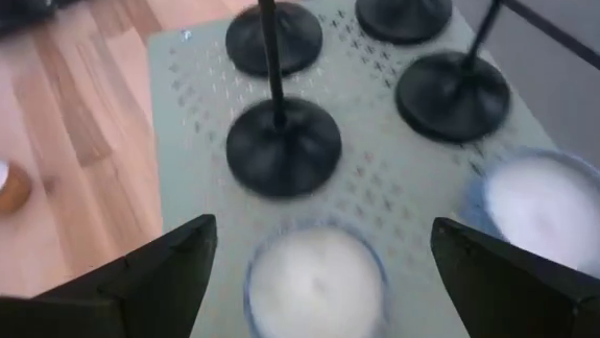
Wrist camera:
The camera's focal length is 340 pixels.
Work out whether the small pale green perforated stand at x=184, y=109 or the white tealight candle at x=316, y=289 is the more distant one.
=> The small pale green perforated stand, by depth.
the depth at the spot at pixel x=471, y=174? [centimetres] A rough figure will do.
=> It's about 20 centimetres away.
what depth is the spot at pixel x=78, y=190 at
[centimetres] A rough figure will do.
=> It's roughly 37 centimetres from the lens.
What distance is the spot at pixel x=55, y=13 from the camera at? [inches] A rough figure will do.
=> I'd say 20 inches.
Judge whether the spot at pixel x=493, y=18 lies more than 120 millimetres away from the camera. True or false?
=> true
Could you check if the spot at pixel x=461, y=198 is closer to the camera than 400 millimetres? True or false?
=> true
